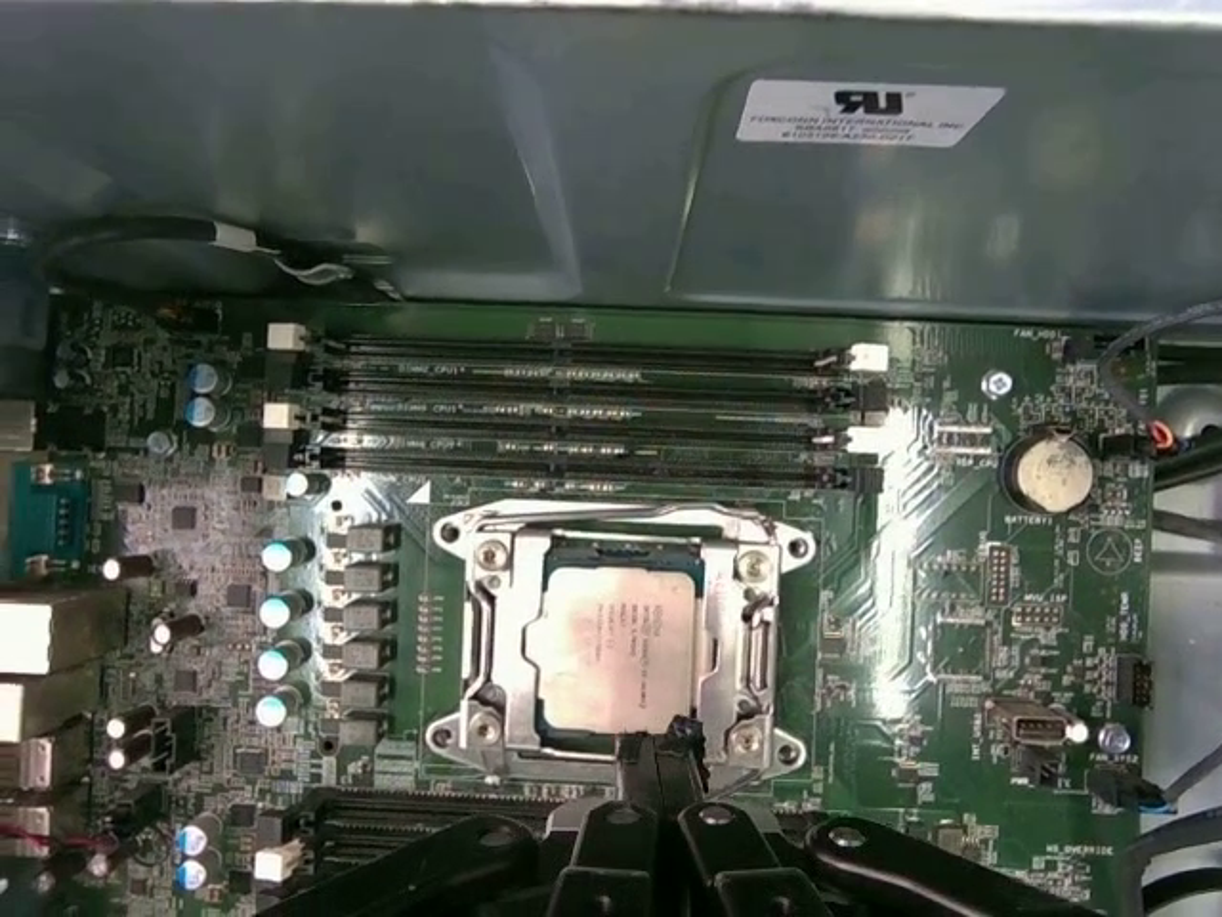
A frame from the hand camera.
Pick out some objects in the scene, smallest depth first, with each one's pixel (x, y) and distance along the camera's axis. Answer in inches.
1. silver screw: [844, 837], 4.1 in
2. silver screw: [711, 814], 4.3 in
3. metal CPU socket bracket: [682, 600], 7.8 in
4. blue-topped cylindrical capacitor: [275, 612], 7.9 in
5. silver screw: [753, 566], 7.9 in
6. blue-topped cylindrical capacitor: [275, 663], 7.9 in
7. blue-topped cylindrical capacitor: [279, 554], 7.9 in
8. blue-topped cylindrical capacitor: [273, 709], 7.9 in
9. blue-topped cylindrical capacitor: [197, 835], 7.9 in
10. blue-topped cylindrical capacitor: [195, 874], 7.9 in
11. silver screw: [745, 740], 7.9 in
12. blue-topped cylindrical capacitor: [205, 379], 8.0 in
13. silver screw: [1114, 738], 8.0 in
14. silver screw: [491, 556], 8.0 in
15. silver screw: [485, 728], 8.0 in
16. black RAM slot: [783, 474], 8.0 in
17. black RAM slot: [711, 360], 8.1 in
18. silver screw: [995, 384], 8.1 in
19. green motherboard: [959, 631], 8.1 in

